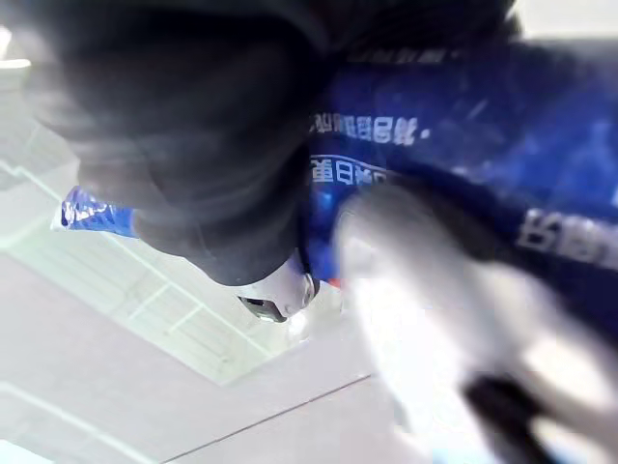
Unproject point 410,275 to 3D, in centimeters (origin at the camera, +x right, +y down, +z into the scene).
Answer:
(2.3, 0.7, 6.0)

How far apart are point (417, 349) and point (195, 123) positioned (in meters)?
0.069

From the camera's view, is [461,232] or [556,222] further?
[556,222]

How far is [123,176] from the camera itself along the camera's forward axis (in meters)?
0.069

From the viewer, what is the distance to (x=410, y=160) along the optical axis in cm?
6.6

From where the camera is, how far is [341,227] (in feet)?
0.256

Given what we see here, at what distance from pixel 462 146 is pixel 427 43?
0.074 feet

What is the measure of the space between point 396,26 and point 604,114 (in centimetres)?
4.2

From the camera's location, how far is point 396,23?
0.060 m

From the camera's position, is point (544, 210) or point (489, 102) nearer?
point (489, 102)

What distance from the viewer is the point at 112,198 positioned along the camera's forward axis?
7.7 centimetres

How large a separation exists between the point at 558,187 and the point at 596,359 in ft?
0.143

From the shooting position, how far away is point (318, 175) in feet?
0.292

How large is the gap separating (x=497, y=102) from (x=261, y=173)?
54 mm

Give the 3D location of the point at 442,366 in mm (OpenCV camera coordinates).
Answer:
(34, 30, 70)

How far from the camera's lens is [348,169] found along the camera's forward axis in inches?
3.19

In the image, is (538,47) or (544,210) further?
(544,210)

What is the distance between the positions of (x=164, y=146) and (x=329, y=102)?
41mm

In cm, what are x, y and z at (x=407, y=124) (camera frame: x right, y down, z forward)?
(2.5, -2.7, 6.8)

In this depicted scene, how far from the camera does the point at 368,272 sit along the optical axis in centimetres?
7.3

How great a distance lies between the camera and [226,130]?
60 millimetres
